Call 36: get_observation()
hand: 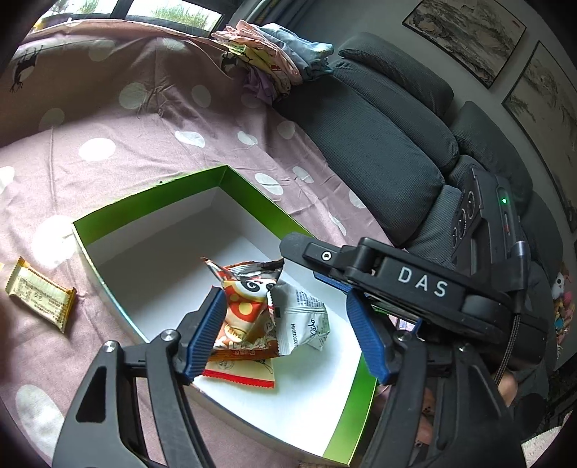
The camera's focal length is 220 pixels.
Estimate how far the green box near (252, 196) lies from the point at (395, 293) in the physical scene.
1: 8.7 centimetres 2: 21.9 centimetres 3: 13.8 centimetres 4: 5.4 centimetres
2
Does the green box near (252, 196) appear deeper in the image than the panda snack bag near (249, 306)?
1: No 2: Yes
2
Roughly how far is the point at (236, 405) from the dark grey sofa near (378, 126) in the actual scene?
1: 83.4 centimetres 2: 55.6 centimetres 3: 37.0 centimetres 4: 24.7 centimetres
1
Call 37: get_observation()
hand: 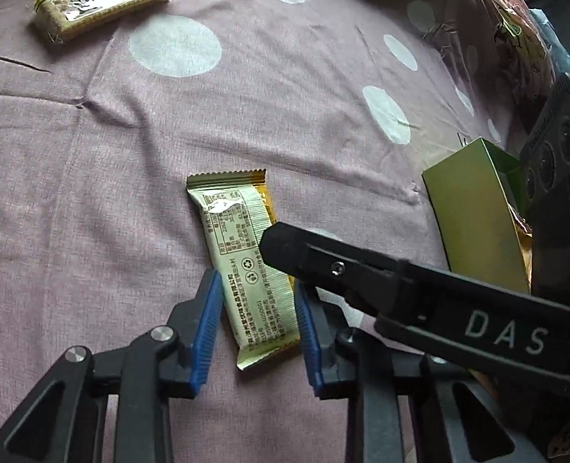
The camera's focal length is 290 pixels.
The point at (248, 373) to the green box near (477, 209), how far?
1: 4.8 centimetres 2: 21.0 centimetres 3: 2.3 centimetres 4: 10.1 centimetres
2
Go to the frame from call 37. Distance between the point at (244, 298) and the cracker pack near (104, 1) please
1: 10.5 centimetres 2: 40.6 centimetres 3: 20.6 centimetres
3
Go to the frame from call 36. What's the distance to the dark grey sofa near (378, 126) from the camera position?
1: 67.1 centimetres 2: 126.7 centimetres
1
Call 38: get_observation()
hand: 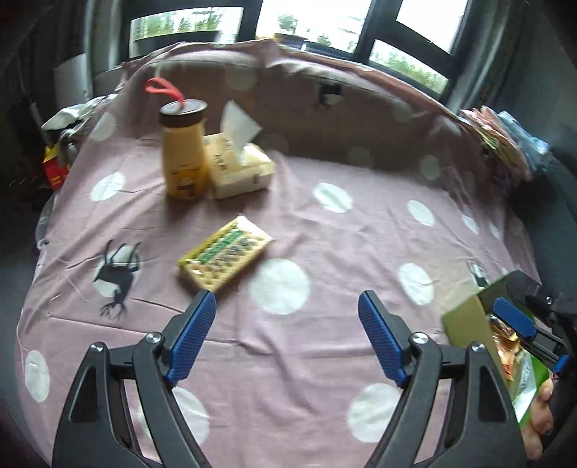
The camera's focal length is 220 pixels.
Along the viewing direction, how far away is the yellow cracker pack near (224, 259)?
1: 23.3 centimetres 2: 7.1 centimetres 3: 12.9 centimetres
1
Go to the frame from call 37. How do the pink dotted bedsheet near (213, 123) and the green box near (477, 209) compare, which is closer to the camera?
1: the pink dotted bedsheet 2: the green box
1
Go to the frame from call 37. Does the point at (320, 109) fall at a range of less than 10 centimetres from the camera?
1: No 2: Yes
1
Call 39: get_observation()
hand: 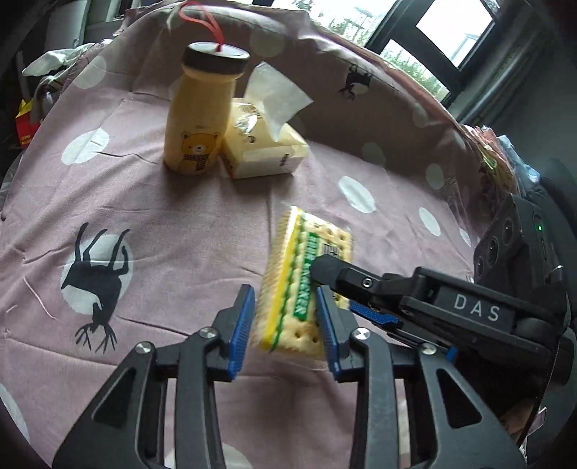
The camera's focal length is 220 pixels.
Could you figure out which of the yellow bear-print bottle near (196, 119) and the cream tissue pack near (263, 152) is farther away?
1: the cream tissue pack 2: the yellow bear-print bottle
1
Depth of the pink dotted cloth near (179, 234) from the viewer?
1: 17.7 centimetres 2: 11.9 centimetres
1
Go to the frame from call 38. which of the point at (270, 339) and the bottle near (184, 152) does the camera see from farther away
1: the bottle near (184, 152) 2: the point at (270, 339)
1
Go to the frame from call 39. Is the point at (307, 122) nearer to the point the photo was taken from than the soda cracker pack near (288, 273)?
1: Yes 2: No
2
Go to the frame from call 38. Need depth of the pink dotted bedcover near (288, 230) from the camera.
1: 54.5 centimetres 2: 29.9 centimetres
2
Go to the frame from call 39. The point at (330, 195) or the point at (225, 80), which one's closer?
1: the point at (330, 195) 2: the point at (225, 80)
2
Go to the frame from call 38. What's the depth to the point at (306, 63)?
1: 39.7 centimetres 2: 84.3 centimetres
1
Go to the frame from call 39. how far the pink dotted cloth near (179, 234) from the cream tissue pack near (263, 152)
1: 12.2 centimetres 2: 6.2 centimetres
1
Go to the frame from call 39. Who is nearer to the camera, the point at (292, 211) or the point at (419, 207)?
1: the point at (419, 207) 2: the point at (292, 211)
2
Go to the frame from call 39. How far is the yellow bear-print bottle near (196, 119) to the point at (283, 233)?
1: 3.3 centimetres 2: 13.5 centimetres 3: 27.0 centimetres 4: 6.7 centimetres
2
